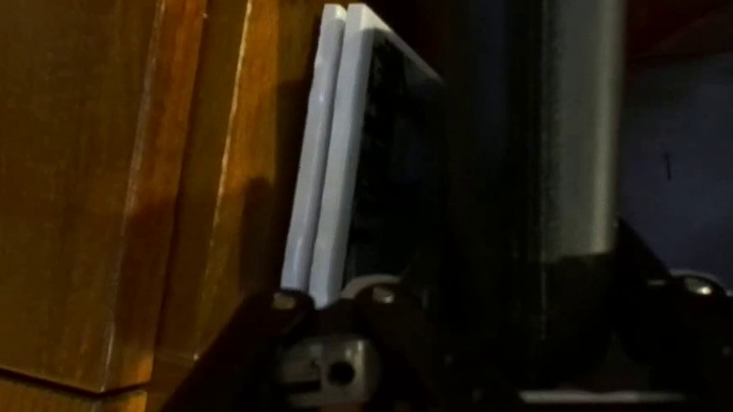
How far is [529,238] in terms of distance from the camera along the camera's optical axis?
0.142m

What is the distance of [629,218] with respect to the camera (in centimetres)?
47.1

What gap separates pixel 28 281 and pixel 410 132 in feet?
0.411

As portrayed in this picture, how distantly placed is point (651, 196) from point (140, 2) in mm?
416

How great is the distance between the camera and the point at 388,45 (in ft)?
0.668

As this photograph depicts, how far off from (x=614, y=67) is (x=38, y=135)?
5.80 inches

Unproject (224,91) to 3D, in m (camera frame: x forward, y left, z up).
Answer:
(0.168, 0.038, 0.031)

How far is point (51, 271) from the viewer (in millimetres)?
162

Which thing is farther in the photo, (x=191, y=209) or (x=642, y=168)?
(x=642, y=168)

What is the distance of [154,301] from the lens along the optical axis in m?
0.164

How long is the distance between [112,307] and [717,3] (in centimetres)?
41.5

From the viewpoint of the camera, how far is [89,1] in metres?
0.167

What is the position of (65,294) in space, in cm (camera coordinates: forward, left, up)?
(15.9, 7.4, -2.2)

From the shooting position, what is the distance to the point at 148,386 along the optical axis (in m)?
0.165

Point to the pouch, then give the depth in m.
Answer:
(540, 89), 0.137 m

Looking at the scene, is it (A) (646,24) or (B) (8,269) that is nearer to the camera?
(B) (8,269)

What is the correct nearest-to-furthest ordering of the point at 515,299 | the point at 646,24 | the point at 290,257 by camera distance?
the point at 515,299 < the point at 290,257 < the point at 646,24

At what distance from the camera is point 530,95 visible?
0.138 m
